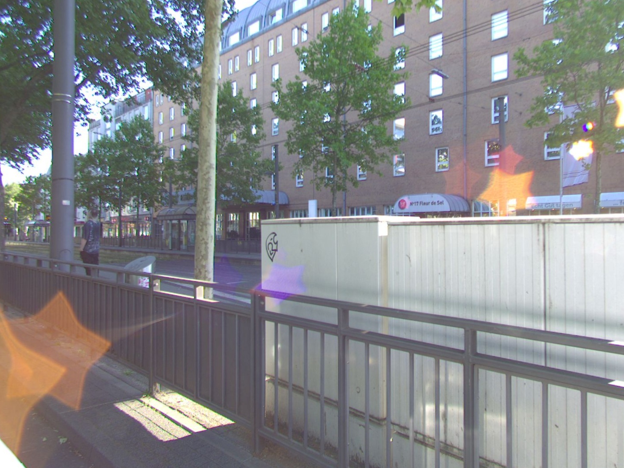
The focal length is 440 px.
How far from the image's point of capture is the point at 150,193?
3753 cm

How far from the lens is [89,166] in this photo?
46.7 metres

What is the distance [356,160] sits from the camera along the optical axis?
22.8m

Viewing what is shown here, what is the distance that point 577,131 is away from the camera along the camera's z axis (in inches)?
526

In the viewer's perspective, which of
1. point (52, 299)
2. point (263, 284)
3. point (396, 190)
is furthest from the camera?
point (396, 190)

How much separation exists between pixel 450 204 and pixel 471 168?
365 cm

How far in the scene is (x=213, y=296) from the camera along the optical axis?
32.7ft

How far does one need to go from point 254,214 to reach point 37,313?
140 ft

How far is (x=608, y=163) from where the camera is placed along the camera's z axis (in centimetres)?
2390

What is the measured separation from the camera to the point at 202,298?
9807 millimetres

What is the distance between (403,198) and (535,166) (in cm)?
870

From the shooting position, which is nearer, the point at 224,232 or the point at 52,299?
the point at 52,299

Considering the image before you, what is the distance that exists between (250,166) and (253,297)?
66.8 ft

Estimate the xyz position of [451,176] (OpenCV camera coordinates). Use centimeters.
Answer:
(999, -402, 3102)

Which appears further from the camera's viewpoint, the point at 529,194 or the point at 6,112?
the point at 529,194

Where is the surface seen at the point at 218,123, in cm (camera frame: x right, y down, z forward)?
(-92, -106, 442)

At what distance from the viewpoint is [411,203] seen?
99.2ft

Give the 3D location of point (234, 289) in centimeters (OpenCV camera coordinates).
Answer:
(-224, 156, 1308)

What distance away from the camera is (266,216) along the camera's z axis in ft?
10.1

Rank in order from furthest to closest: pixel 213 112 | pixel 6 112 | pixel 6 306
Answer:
pixel 6 112
pixel 6 306
pixel 213 112

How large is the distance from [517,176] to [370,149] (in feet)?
41.7

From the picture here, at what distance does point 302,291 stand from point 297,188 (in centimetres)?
3149

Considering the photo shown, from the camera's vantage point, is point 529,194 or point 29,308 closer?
point 29,308
